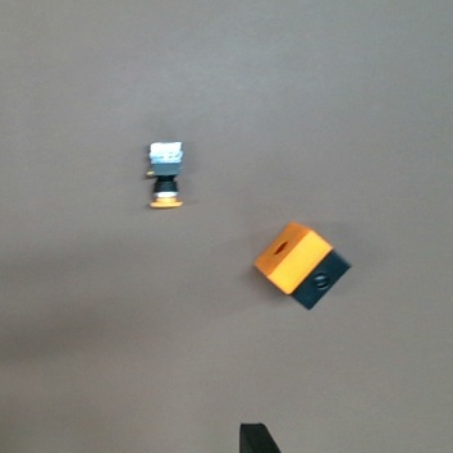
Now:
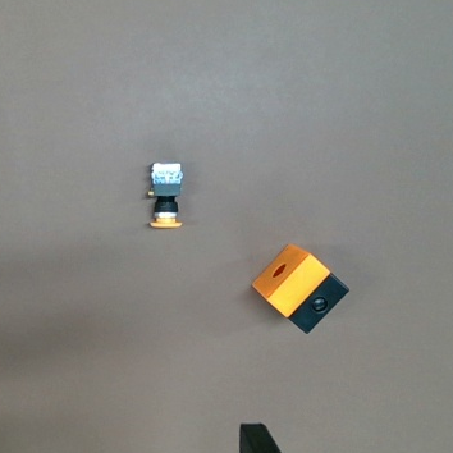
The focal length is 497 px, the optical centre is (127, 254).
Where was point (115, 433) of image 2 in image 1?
[121, 413]
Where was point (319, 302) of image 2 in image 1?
[320, 279]
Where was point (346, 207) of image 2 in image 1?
[348, 184]
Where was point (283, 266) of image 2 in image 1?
[284, 244]
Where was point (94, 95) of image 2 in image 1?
[91, 76]
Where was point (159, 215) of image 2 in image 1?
[159, 195]
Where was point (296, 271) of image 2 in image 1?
[297, 248]
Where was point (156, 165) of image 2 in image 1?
[155, 145]
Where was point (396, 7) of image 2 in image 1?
out of view
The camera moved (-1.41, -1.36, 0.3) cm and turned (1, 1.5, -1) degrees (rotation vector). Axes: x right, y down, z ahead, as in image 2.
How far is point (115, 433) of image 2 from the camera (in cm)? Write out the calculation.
Match in image 1: (121, 413)
Lens distortion: small
With the camera's turn undone = (121, 413) rotated by (-1, -1.5, 1) degrees = (105, 422)
Shift in y = 422 - 433 = -11 px
Pixels from centre = 422 - 254 = 168 px
Depth = (focal length * move down - pixels from centre * move ahead) / shift = (497 * (-1.36) - 168 * 0.3) / (-11) = (-675.92 - 50.4) / (-11) = -726.32 / (-11) = 66.0 cm
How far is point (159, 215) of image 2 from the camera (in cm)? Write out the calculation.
Match in image 1: (159, 195)
Lens distortion: small
With the camera's turn undone = (159, 195) rotated by (-1, -1.5, 1) degrees = (147, 204)
Shift in x = 147 - 159 = -12 px
Pixels from centre = 147 - 127 = 20 px
Depth = (focal length * move right - pixels from centre * move ahead) / shift = (497 * (-1.41) - 20 * 0.3) / (-12) = (-700.77 - 6) / (-12) = -706.77 / (-12) = 58.9 cm
